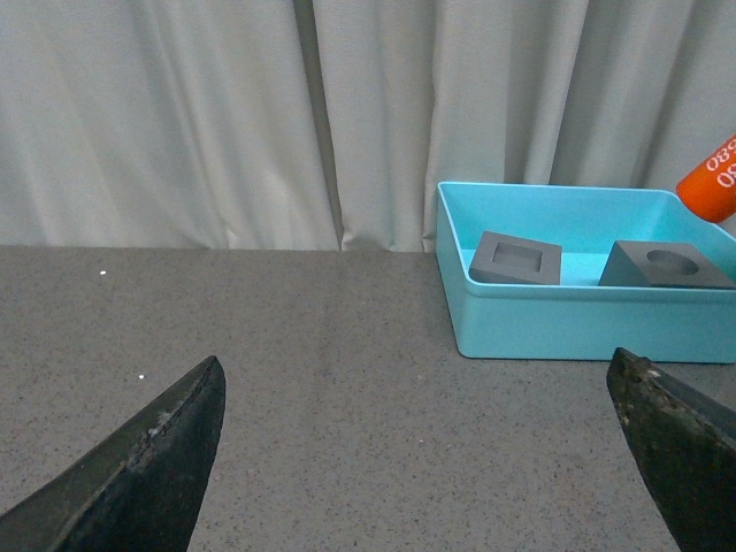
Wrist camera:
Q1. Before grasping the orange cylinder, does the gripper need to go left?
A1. nope

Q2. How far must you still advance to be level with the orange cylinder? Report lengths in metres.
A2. 0.248 metres

